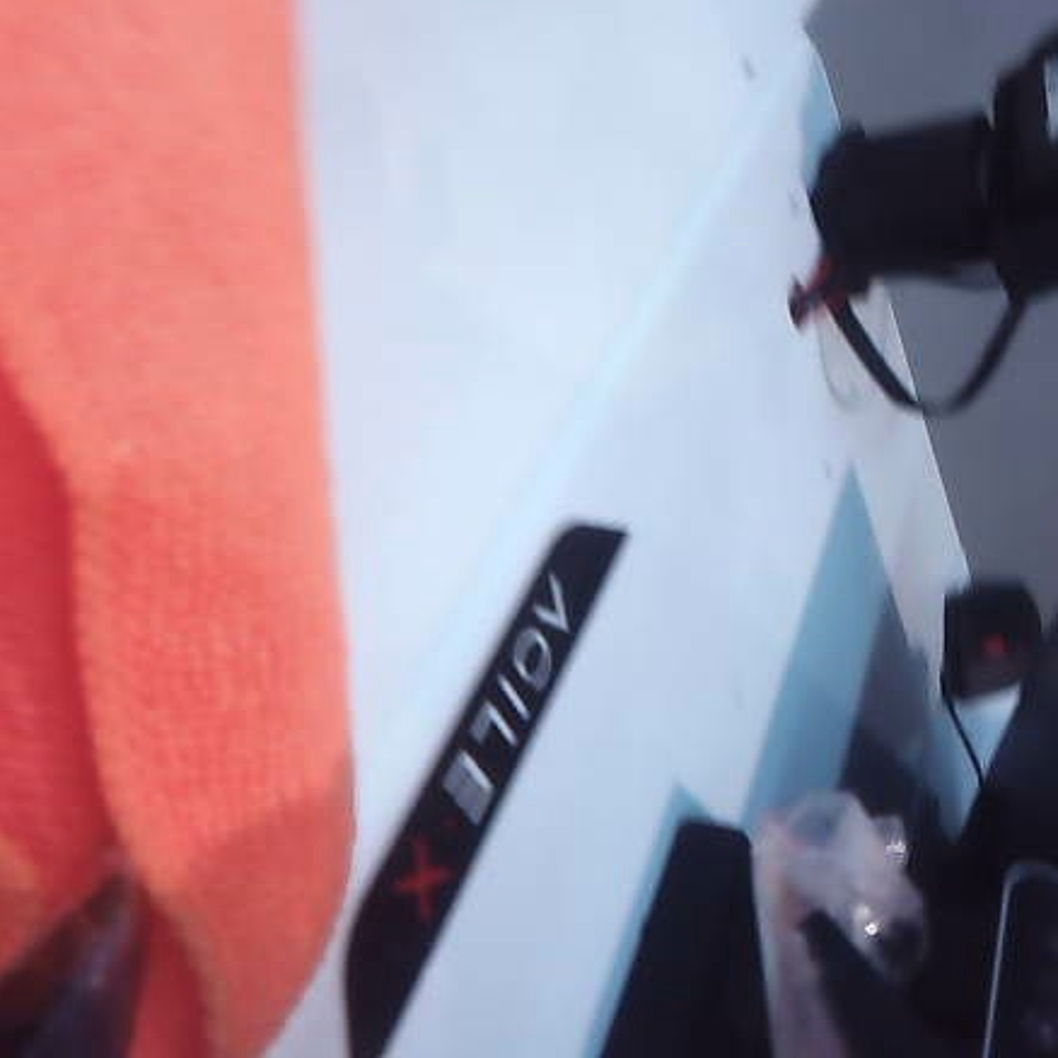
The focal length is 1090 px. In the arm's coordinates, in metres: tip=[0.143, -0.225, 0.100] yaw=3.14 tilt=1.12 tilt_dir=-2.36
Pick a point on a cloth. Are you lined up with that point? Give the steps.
Cloth: pixel (32, 455)
Going straight down, the gripper lands at: (157, 868)
Offset right in the picture ≈ -0.013 m
Offset up in the picture ≈ 0.043 m
Picture right, in the arm's axes = (cos(yaw), sin(yaw)) = (cos(3.14), sin(3.14)) = (-1.000, 0.002)
Picture up, in the arm's axes = (-sin(yaw), cos(yaw)) = (-0.002, -1.000)
Move = offset right × picture right + offset up × picture up = -0.013 × (-1.000, 0.002) + 0.043 × (-0.002, -1.000) = (0.013, -0.043) m
Goal = tip + move = (0.143, -0.225) + (0.013, -0.043) = (0.156, -0.268) m
Length of the move = √(0.013² + (-0.043)²) = 0.045 m
Lined up (within 0.02 m)? 0.045 ≥ 0.02, so no
